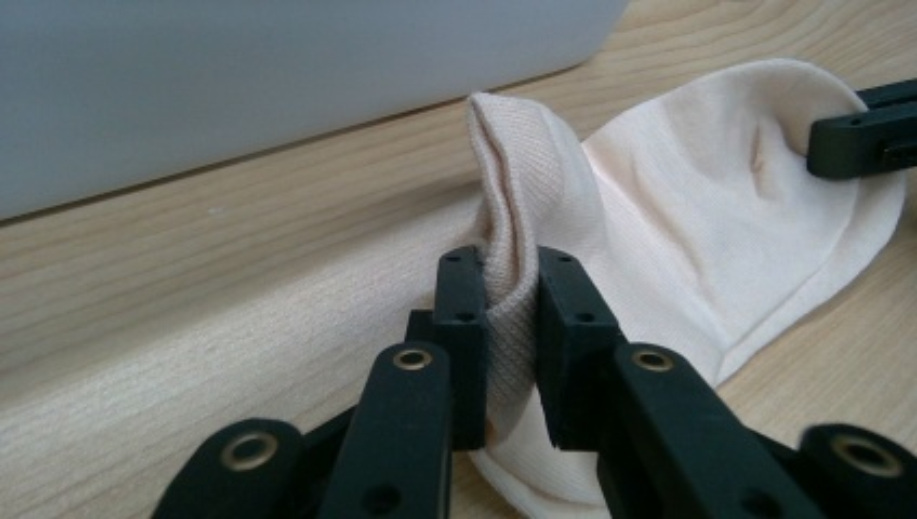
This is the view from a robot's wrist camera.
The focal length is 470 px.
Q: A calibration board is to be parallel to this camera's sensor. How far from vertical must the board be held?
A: 57°
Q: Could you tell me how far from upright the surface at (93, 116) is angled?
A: 5°
